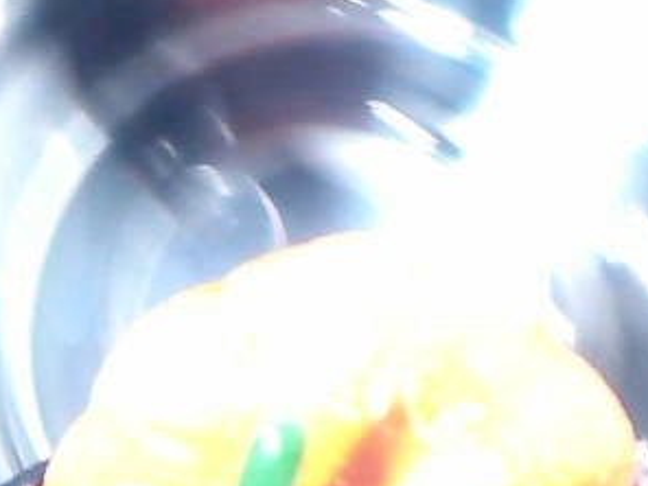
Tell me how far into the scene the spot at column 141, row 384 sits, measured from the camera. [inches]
Approximately 4.4 inches.

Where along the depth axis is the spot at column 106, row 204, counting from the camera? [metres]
Roughly 0.298 metres.

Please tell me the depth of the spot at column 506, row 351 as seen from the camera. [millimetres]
113 millimetres from the camera.

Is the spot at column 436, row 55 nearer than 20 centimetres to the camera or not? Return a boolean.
false

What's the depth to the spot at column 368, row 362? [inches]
I'd say 4.3 inches.

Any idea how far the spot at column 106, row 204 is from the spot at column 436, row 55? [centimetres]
That's roughly 10.9 centimetres.

